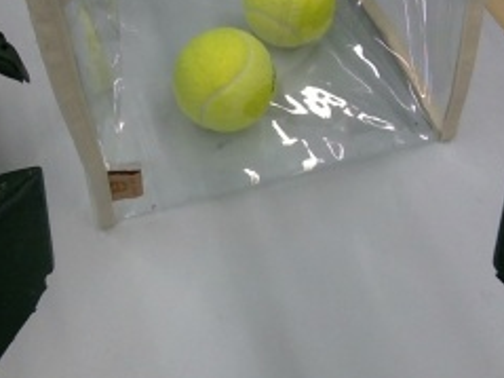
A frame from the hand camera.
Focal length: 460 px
Taking image rows numbered from the bottom, is the row of the tennis ball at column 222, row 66 minus the row of the small brown tag at column 127, row 184 positive or negative?
positive
If the gripper were lined up over the small brown tag at column 127, row 184 but meant to reach the tennis ball, which way should it shift in the image, right or left?
right
After rotating the image 180 degrees, would the tennis ball be shown higher than the small brown tag at column 127, row 184?
no
